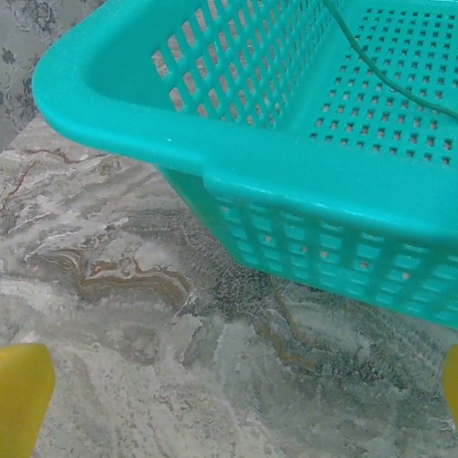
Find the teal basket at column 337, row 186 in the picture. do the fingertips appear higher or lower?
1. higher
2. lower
2. lower
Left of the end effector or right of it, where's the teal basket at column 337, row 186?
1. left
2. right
2. right
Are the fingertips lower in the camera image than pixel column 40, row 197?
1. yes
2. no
1. yes
